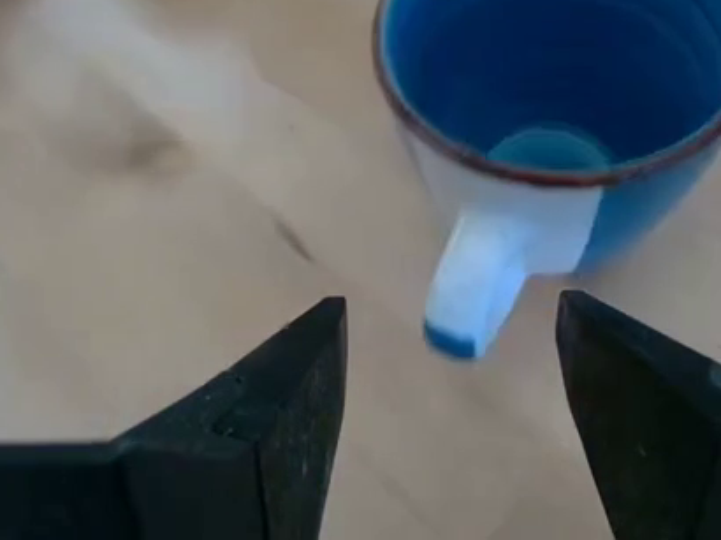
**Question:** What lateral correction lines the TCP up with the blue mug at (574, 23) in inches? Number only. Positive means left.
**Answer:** -1.7

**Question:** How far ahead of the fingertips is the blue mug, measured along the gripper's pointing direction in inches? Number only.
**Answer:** 3.6

